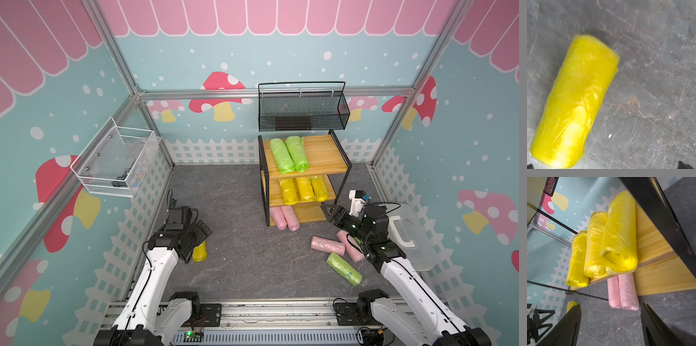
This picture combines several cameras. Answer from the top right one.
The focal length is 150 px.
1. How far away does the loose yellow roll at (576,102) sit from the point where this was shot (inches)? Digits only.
6.1
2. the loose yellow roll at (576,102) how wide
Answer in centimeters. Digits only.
5.5
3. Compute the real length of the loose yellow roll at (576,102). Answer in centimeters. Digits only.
13.3
